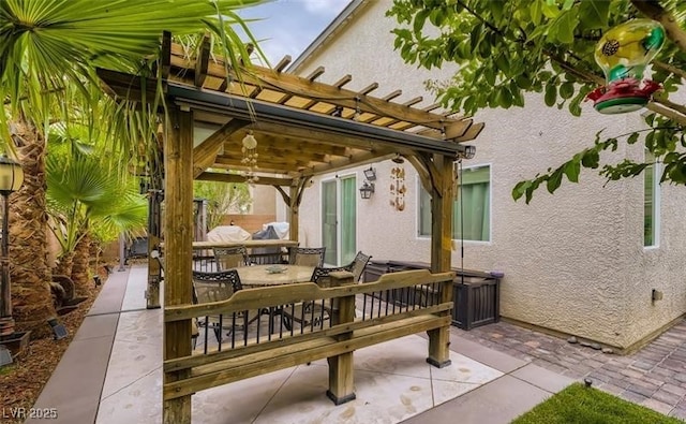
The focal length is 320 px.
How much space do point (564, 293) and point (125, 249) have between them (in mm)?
11910

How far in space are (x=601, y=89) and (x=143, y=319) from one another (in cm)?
609

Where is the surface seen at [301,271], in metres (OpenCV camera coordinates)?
(-0.64, 0.91, 4.87)

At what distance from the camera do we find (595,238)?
13.7 ft

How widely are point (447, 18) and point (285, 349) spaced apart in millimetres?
2688

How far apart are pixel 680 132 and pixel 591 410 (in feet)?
8.08

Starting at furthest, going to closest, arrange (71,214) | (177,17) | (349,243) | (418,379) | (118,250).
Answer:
(118,250), (349,243), (71,214), (418,379), (177,17)

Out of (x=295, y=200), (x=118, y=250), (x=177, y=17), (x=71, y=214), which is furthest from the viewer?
(x=118, y=250)

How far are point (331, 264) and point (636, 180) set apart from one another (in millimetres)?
6948

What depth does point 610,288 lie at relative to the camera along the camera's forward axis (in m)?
4.06

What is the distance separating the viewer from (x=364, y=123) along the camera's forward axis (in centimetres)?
325

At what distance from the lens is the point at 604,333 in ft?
13.5

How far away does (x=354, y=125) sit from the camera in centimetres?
314

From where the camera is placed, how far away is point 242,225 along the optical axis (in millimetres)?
14352

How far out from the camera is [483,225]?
5.47m

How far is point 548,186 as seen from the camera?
55.5 inches

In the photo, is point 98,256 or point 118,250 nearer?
point 98,256

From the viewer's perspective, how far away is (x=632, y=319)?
4090mm

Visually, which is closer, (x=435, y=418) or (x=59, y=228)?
(x=435, y=418)

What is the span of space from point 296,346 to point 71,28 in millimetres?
2637

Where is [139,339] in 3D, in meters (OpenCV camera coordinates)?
(-2.71, 1.70, 4.22)

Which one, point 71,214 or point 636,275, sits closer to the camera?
point 636,275

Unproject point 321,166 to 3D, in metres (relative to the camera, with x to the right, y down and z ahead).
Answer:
(-0.43, -0.88, 6.20)
